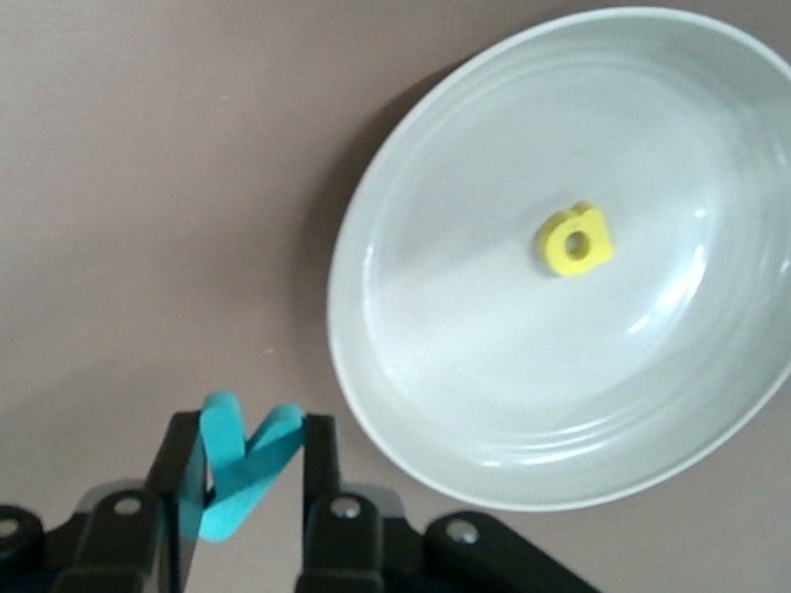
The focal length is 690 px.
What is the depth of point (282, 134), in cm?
24.6
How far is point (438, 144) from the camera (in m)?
0.242
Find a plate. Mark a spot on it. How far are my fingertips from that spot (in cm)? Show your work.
Where the fingertips would meet: pixel (257, 457), depth: about 16.4 cm
Plate: pixel (524, 386), depth: about 28.5 cm
Ahead = object depth - fingertip depth = 28.5 - 16.4 = 12.1 cm
Right of the fingertips: about 10.3 cm
Down from the fingertips: about 1.5 cm
Total distance = sqrt(ahead^2 + right^2 + down^2) = sqrt(12.1^2 + 10.3^2 + 1.5^2) = 16.0 cm
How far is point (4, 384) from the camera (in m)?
0.265
